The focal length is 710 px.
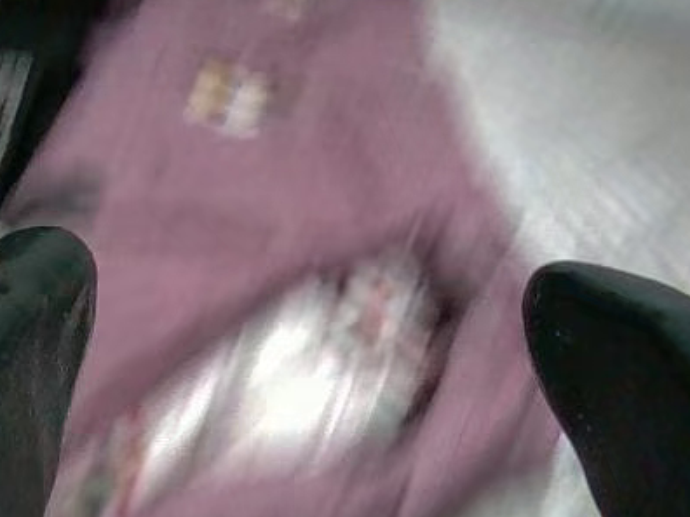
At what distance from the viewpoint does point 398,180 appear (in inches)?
25.84

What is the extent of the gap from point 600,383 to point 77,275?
2.64 inches

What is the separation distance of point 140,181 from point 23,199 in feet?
0.305

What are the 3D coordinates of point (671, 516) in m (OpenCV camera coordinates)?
(0.032, 0.026, 0.075)

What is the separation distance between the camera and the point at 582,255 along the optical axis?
2.145 ft

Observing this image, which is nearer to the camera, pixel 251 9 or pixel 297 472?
pixel 297 472

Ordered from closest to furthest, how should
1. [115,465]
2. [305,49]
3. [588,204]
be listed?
1. [115,465]
2. [588,204]
3. [305,49]

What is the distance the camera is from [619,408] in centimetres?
8.4

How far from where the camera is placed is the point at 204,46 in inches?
33.60

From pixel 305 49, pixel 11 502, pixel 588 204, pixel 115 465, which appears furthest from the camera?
pixel 305 49

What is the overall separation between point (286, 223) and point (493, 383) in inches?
9.76

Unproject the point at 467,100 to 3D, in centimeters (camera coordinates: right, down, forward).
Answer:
(15.9, -20.9, 94.3)

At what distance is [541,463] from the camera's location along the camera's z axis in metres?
0.416

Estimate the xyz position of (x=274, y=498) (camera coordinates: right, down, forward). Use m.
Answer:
(-0.030, 0.101, 0.300)

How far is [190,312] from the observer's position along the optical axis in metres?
0.419

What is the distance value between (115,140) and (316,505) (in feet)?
1.412

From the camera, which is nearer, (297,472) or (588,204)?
(297,472)

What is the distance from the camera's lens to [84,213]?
499 millimetres

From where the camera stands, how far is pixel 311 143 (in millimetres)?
692

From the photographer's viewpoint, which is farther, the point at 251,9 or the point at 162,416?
the point at 251,9

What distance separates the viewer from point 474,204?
0.647 metres

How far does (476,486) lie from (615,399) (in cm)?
24.7

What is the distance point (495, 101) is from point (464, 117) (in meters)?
0.099
